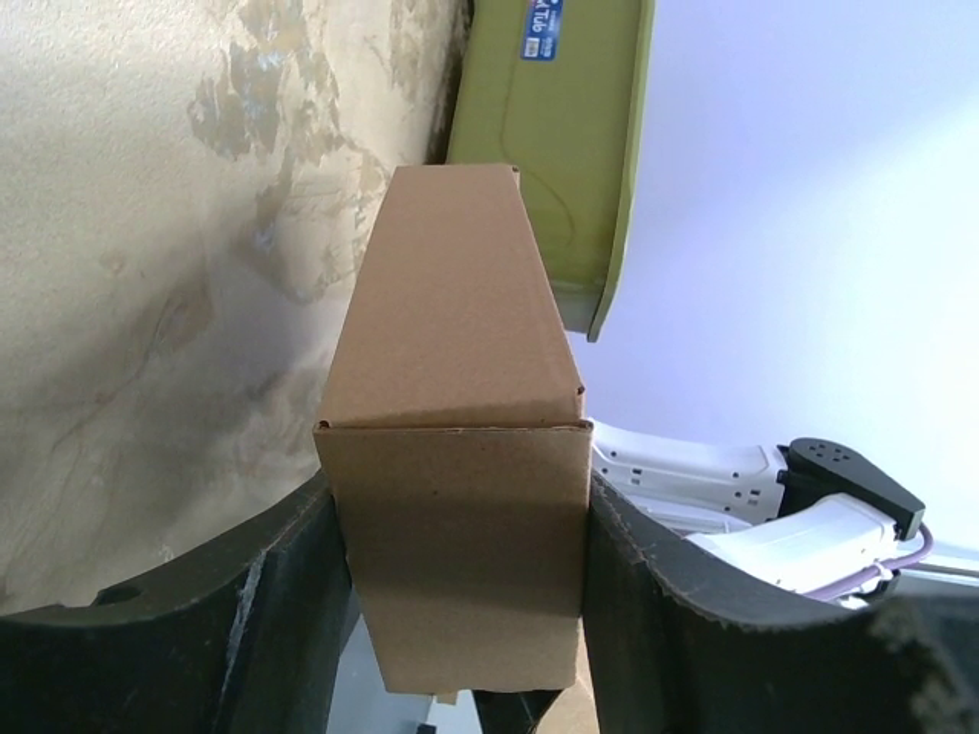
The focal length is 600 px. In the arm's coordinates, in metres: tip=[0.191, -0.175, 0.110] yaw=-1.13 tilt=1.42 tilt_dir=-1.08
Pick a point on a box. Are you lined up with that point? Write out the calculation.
Box: at (453, 436)
Where the gripper would land if lowered straight down: (71, 417)
Gap right in the image: about -0.019 m (measured parallel to the ground, though from here the point appears right of the landing spot)
Gap up in the image: about 0.037 m (measured parallel to the ground, though from here the point appears below the landing spot)
Image right, in the arm's axes = (cos(yaw), sin(yaw)) = (cos(-1.13), sin(-1.13)) = (0.427, -0.904)
Image up, in the arm's axes = (-sin(yaw), cos(yaw)) = (0.904, 0.427)
Move = gap right * image right + gap up * image up = -0.019 * (0.427, -0.904) + 0.037 * (0.904, 0.427) = (0.025, 0.033) m
New position = tip + move = (0.191, -0.175) + (0.025, 0.033) = (0.216, -0.142) m
Length of the move = sqrt(0.025^2 + 0.033^2) = 0.041 m
Lined up (within 0.02 m)? 0.041 >= 0.02, so no
